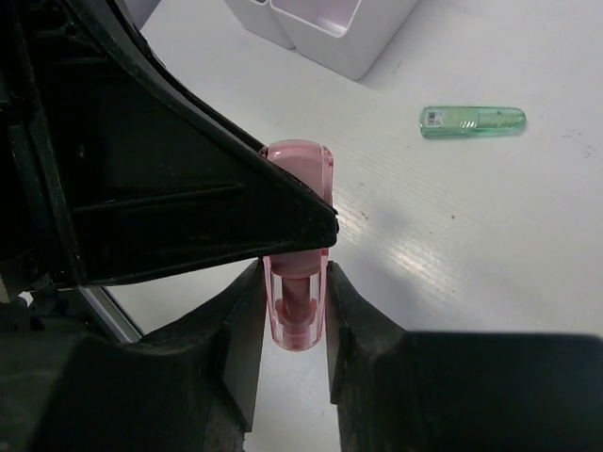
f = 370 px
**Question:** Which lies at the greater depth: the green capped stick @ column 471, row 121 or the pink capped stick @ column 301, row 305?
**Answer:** green capped stick

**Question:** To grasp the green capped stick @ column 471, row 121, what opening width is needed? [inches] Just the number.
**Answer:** 1.0

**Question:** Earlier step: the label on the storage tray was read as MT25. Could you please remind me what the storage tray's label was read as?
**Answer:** MT25

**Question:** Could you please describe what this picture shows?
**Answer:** A black gripper holds a translucent pink object above a white surface, with a translucent green object and part of a pale container nearby.

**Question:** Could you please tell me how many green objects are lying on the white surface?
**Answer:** There is one green object on the white surface.

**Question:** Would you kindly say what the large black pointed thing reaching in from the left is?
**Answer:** Part of a robot gripper

